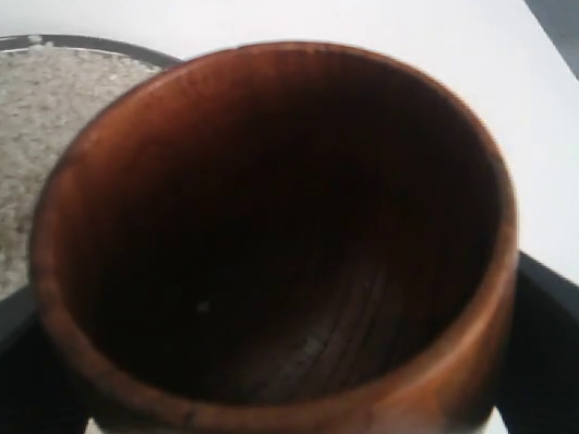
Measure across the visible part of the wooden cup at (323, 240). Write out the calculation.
Real size ≈ 6.9 cm
Opposite edges: (31, 240), (517, 240)
Apparent size = 517 − 31 = 486 px
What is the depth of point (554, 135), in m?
0.400
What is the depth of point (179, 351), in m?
0.119
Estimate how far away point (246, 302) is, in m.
0.129
